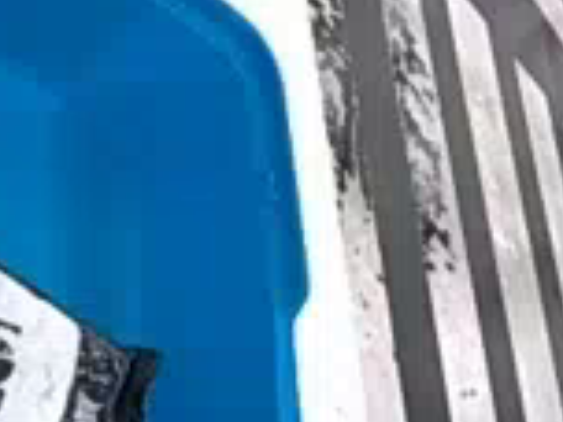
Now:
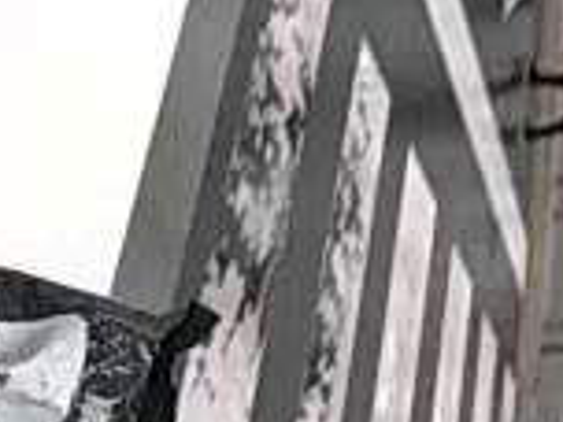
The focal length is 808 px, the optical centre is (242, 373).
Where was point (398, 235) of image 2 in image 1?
[459, 62]
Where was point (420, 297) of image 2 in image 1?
[500, 122]
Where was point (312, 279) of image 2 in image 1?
[395, 129]
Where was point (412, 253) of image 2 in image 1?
[479, 77]
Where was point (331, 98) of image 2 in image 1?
out of view
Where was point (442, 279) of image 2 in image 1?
[515, 98]
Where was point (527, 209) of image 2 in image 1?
out of view
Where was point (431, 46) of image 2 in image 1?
out of view
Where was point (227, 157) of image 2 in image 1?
hidden
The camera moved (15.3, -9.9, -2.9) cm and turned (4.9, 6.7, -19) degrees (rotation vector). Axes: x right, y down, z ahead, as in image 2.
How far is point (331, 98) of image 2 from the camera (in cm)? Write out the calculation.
Match in image 1: out of view, so can't triangulate
Depth ≈ 297.2 cm
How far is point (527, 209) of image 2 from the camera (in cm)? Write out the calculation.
Match in image 1: out of view, so can't triangulate
Depth ≈ 680.9 cm
